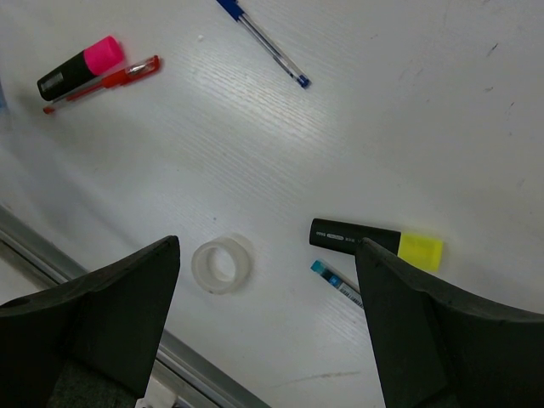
depth to the blue pen at [273, 47] ... 29 centimeters
the pink highlighter width across ... 3 centimeters
estimated depth of the red pen at [150, 65] ... 32 centimeters
